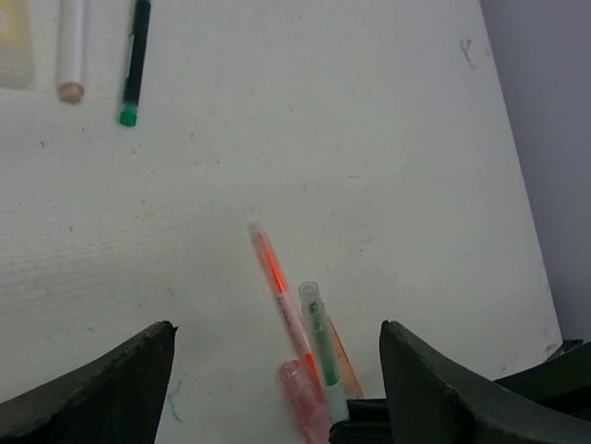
Suppose the photo fades out column by column, beginning on the right. Is the dark green pen @ x=139, y=37 gone before the middle of the picture?
no
To keep clear of the dark green pen @ x=139, y=37, which way should the gripper head, left or right, from the camera's view?
right
